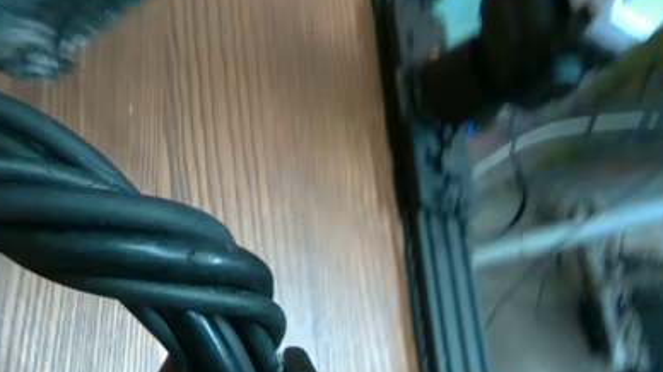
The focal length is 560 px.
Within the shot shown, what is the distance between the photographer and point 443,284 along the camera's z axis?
43.3 cm

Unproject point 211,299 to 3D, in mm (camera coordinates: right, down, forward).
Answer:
(-18, 16, 79)

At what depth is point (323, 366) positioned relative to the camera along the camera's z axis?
0.358 metres

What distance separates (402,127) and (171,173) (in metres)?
0.209

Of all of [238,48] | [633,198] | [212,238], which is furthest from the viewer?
[633,198]

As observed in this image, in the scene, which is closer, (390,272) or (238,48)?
(238,48)

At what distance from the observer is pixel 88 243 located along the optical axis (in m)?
0.072

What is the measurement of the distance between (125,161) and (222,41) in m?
0.125

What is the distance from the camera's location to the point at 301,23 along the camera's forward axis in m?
0.450

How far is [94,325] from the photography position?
0.268 metres

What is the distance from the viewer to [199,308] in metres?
0.078

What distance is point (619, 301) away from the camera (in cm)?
194.7

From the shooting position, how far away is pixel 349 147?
0.440 m

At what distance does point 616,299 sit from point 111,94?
199.1 cm

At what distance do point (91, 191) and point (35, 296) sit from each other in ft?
0.712

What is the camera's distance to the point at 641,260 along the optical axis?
1.896 meters

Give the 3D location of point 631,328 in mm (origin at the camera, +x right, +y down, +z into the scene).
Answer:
(947, 456, 1925)

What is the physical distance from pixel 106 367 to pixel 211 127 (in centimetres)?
16.1

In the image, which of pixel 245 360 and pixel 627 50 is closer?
pixel 245 360

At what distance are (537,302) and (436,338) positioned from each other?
5.259ft

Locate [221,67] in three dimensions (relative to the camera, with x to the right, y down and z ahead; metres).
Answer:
(-0.077, -0.082, 0.377)

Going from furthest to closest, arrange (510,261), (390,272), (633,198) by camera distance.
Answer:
(510,261) → (633,198) → (390,272)
